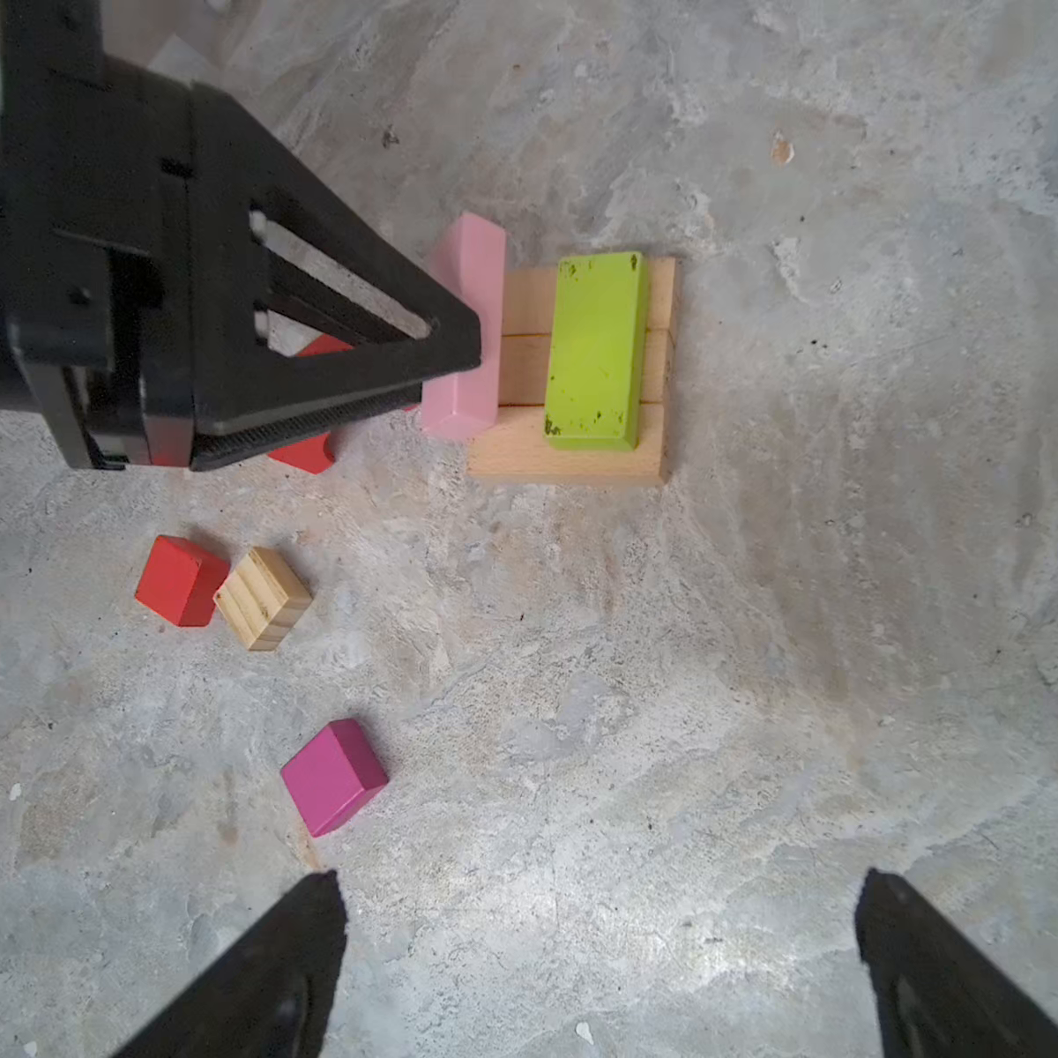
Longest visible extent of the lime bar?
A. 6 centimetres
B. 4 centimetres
A
